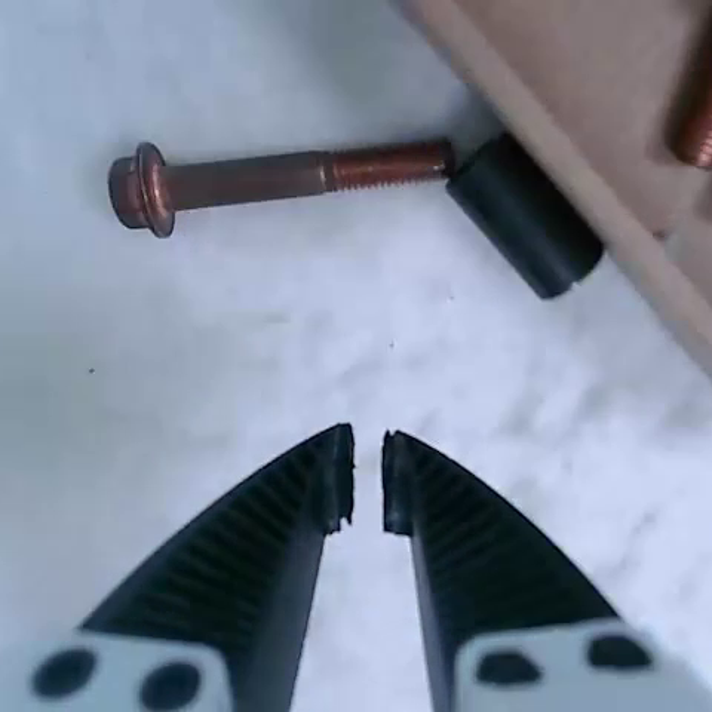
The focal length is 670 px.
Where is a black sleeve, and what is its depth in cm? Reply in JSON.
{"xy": [527, 217], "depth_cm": 14.4}
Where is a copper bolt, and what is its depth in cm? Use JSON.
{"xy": [276, 175], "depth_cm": 15.0}
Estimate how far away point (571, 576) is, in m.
0.092
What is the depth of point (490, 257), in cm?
16.4
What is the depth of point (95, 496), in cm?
18.3
